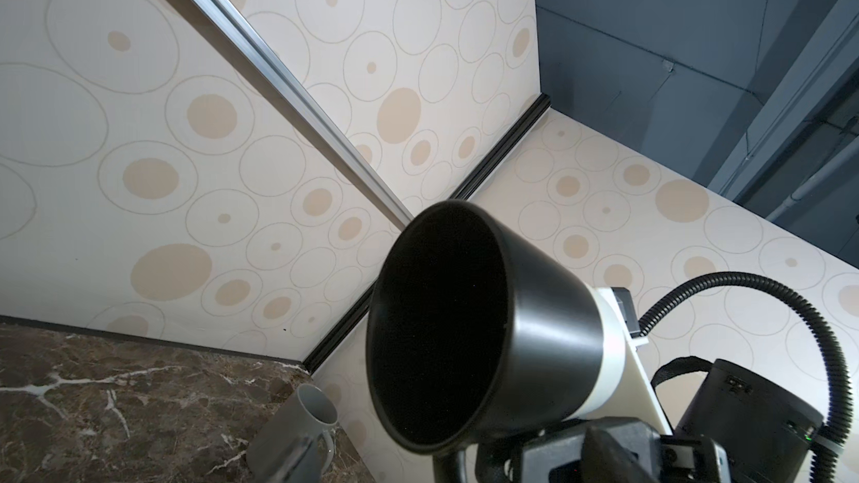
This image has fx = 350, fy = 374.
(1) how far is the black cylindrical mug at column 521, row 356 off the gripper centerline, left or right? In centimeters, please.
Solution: Around 2.0 cm right.
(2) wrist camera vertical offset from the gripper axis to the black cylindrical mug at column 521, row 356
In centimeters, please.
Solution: Go 2.2 cm up.
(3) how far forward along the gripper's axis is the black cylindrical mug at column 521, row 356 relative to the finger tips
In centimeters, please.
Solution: 1.0 cm more.
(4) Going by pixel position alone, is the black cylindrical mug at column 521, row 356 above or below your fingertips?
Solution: The black cylindrical mug at column 521, row 356 appears above the fingertips in the frame.
